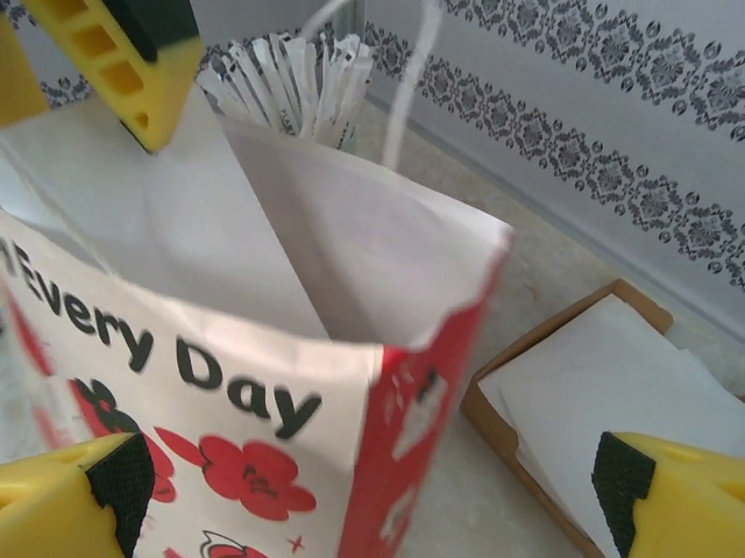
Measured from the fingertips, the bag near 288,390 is 3.2 cm away.
